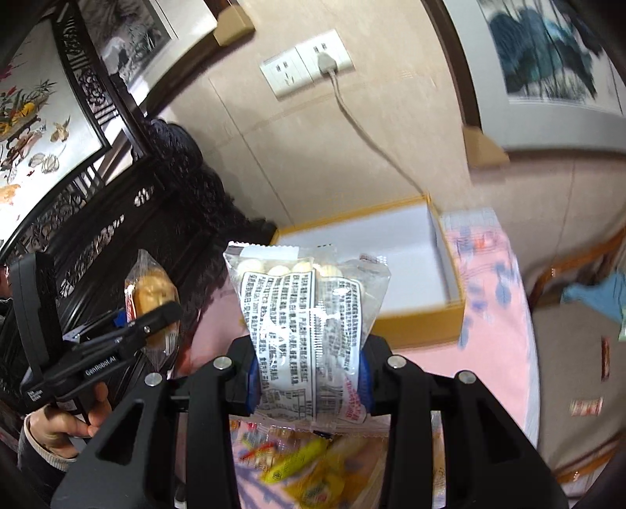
**Question:** Camera-to-yellow box near column 423, row 325 range in mm?
**Answer:** 271 millimeters.

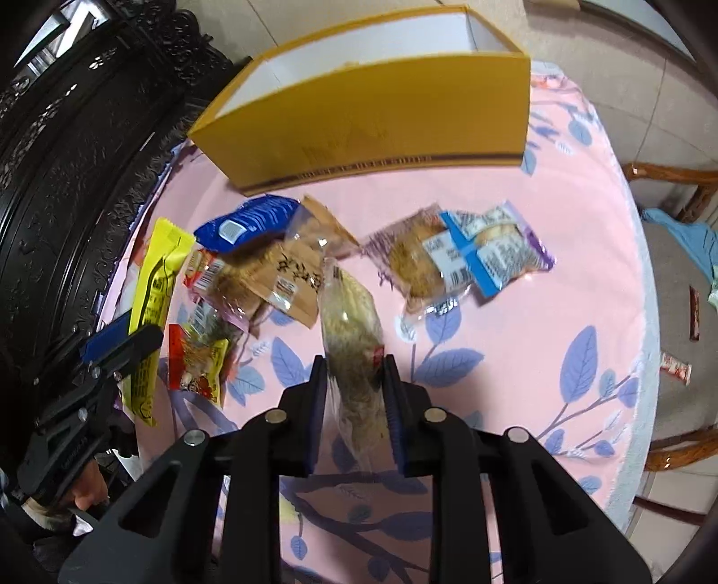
**Question:** Camera-to-blue-and-white packet near column 494, row 247 range in mm?
**Answer:** 167 millimeters.

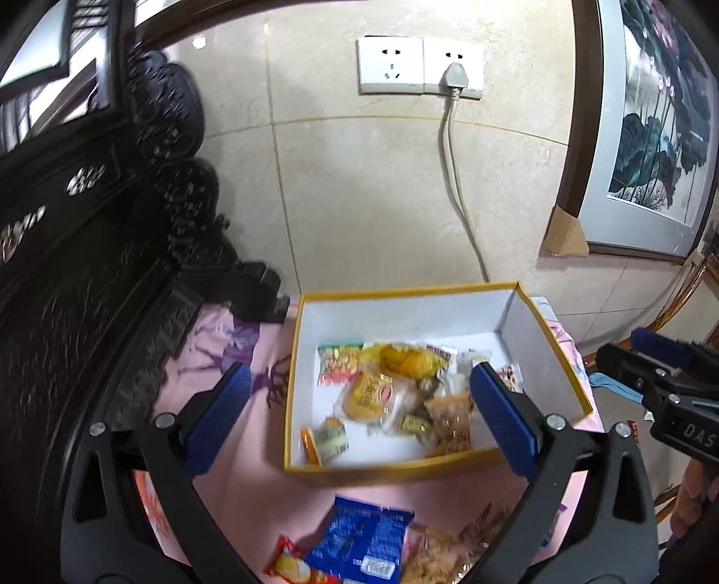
**Question:** Camera-to-box near column 405, row 472 range in mm?
**Answer:** 208 millimeters.

